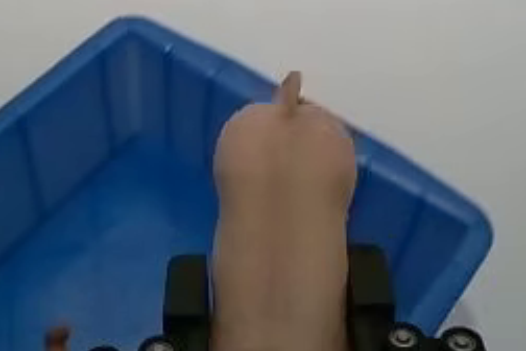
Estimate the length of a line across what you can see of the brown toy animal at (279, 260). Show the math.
True span ≈ 2.6 cm
Edges: (214, 260), (346, 262)
Span in the image = √((346 - 214)² + (262 - 260)²) = 132 px
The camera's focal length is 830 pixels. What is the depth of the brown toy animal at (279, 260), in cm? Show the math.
Depth = focal length · true span / span in the image = 830 · 2.6 / 132 = 16.3 cm
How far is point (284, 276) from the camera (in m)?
0.16
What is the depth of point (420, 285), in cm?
31.9
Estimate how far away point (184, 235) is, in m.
0.36
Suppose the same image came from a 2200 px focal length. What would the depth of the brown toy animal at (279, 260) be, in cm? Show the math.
Depth = focal length · true span / span in the image = 2200 · 2.6 / 132 = 43.3 cm
